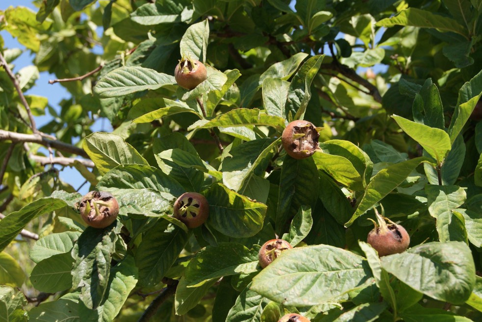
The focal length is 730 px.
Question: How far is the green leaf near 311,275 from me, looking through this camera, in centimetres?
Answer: Looks like 64.2 cm.

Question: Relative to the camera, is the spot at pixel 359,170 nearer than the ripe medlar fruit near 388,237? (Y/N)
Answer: N

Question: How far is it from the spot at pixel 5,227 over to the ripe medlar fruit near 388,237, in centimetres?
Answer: They're about 37.0 cm apart.

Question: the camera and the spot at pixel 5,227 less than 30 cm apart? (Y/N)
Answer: N

